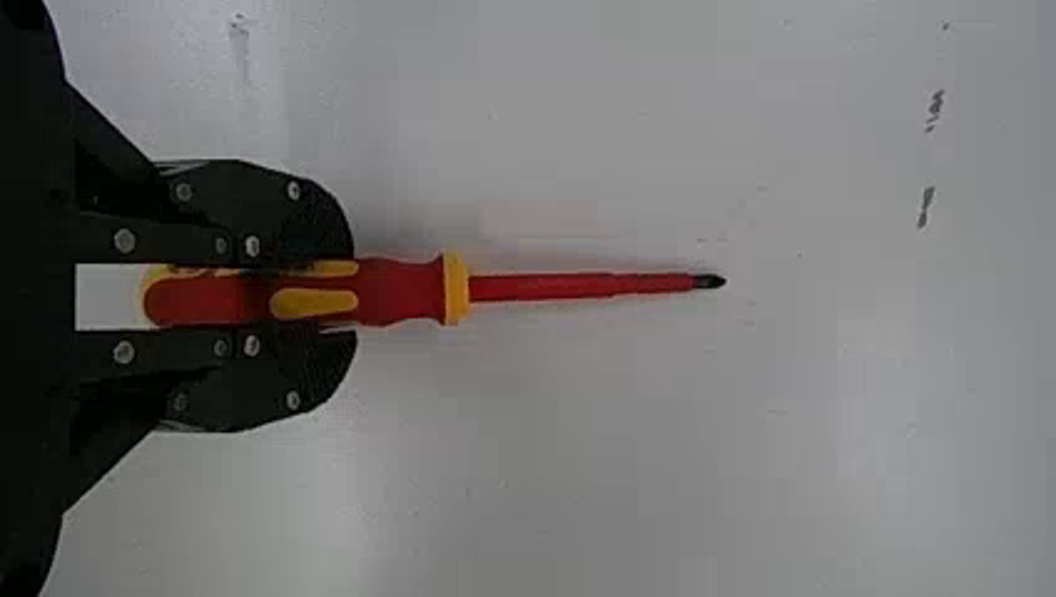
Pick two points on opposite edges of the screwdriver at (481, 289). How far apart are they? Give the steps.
Actual span ≈ 19.2 cm
Edges: (143, 292), (718, 287)
Apparent span = √((718 - 143)² + (292 - 287)²) = 575 px
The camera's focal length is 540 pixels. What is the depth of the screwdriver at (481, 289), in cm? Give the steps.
Depth = focal length × actual span / apparent span = 540 × 19.2 / 575 = 18.0 cm
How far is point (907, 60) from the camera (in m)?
0.19
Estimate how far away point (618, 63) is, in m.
0.19
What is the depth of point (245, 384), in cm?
13.6
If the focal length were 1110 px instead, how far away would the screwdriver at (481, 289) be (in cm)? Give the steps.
Depth = focal length × actual span / apparent span = 1110 × 19.2 / 575 = 37.1 cm
